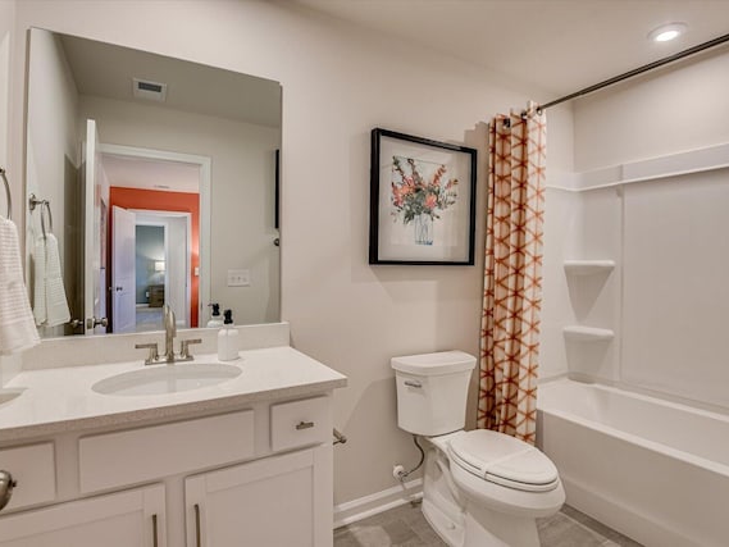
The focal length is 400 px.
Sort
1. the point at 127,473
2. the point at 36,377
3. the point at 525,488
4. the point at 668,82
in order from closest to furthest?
the point at 127,473
the point at 36,377
the point at 525,488
the point at 668,82

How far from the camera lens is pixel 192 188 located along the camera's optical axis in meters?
1.65

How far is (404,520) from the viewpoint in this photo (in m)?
1.99

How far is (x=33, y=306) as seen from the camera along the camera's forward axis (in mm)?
1322

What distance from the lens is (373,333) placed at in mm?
2051

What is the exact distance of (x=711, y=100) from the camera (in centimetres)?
221

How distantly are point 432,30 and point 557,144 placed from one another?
1324mm

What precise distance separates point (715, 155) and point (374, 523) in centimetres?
260

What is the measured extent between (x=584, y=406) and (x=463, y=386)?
1107 millimetres

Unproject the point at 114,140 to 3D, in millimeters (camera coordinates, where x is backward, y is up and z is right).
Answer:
(-1503, 503, -943)

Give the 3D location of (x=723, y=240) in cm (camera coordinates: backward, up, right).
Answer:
(-213, 18, 190)

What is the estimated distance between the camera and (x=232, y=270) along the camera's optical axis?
1707 mm

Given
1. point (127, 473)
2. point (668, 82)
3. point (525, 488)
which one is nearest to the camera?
point (127, 473)

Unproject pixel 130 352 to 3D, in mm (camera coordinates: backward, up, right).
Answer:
(-1487, -297, -875)

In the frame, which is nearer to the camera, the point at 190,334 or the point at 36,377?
the point at 36,377

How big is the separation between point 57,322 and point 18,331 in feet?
1.23

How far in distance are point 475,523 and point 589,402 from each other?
1.36m

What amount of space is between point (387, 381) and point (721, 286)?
1840 mm

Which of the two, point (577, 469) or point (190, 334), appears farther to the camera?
point (577, 469)

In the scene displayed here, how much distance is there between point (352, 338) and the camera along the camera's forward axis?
199cm

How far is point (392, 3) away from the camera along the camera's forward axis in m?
1.82

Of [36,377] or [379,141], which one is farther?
[379,141]

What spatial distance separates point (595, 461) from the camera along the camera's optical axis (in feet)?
6.62
